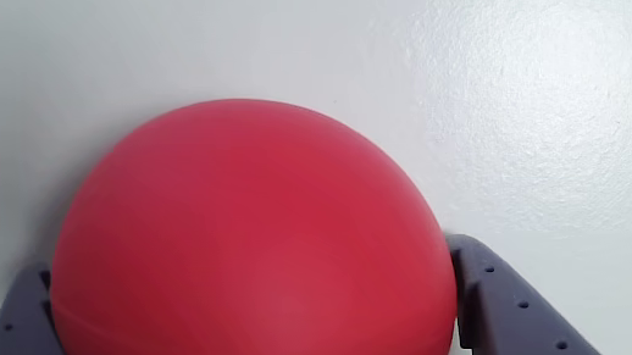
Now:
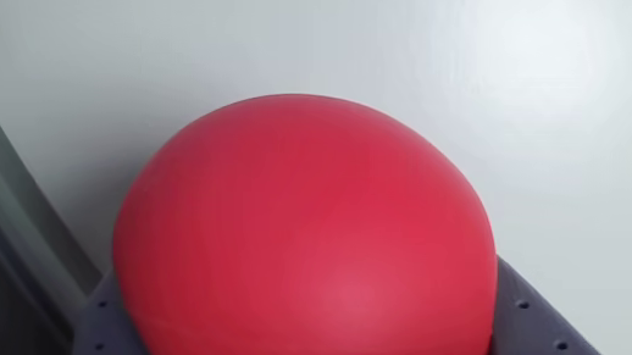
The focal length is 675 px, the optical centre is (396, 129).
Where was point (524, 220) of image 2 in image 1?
[606, 297]
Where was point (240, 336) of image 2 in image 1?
moved
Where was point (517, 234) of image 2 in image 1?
[596, 320]
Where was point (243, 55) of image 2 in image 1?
[155, 31]
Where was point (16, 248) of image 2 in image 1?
out of view
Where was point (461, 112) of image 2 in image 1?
[511, 124]
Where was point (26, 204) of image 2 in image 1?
out of view
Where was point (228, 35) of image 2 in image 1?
[135, 1]
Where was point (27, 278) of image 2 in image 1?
out of view
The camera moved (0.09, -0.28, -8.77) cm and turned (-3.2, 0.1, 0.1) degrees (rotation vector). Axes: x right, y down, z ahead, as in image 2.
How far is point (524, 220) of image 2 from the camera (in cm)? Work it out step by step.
Same point in image 1: (606, 297)
Lens distortion: too large to triangulate
Estimated depth: about 21.8 cm
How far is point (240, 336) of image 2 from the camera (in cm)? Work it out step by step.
Same point in image 1: it moved, so can't triangulate
Estimated depth: about 7.9 cm
